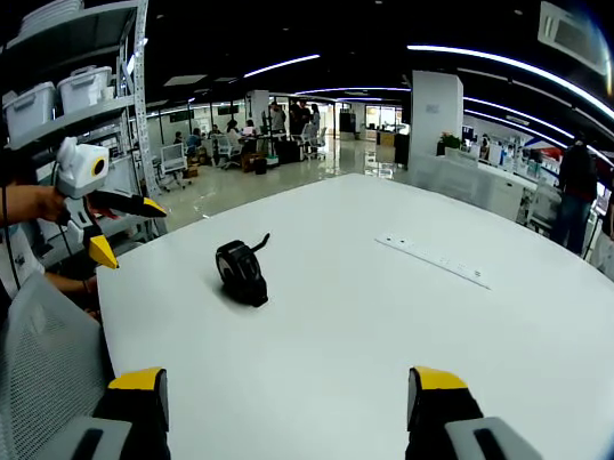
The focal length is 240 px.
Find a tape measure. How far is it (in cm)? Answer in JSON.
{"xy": [242, 271], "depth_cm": 35.4}
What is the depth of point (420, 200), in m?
0.801
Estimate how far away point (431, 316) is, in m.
0.327
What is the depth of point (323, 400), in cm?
23.6
